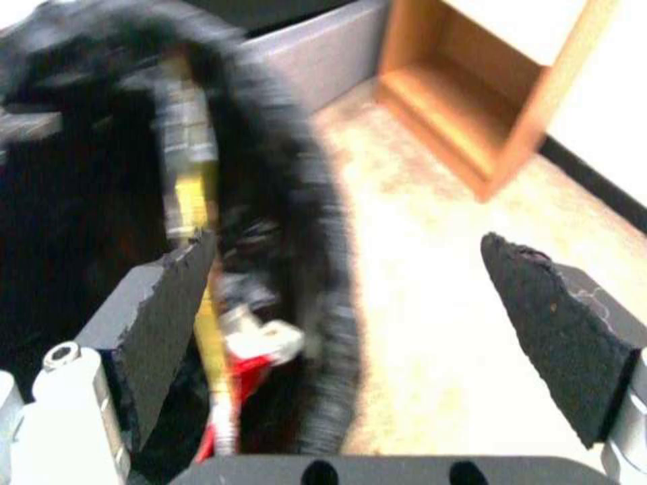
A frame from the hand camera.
The distance from the camera to pixel (479, 297) is 70 centimeters.
Pixel (449, 261) and pixel (615, 239) sit about 50 centimeters from each other.
Pixel (392, 286) and pixel (479, 297) are 19 centimeters apart.
Of pixel (615, 239) and pixel (525, 425), the one with the larger depth is pixel (615, 239).
In the real scene, pixel (410, 348) and pixel (385, 339) are separated by 5 centimeters, point to point.
